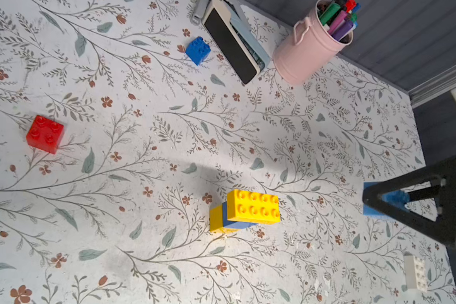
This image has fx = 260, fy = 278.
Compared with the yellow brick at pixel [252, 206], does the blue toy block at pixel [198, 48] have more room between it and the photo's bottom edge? yes
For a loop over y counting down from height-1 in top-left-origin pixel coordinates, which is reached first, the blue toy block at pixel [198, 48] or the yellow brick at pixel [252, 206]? the yellow brick
